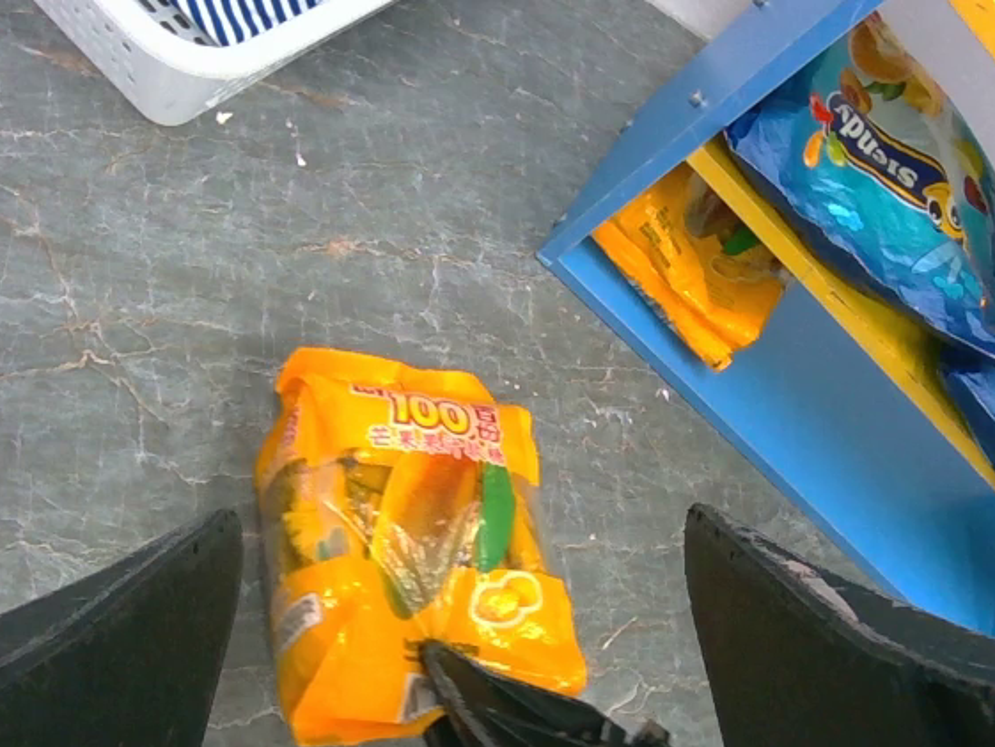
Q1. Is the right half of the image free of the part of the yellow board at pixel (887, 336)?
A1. no

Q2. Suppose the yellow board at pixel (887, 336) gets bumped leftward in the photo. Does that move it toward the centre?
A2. yes

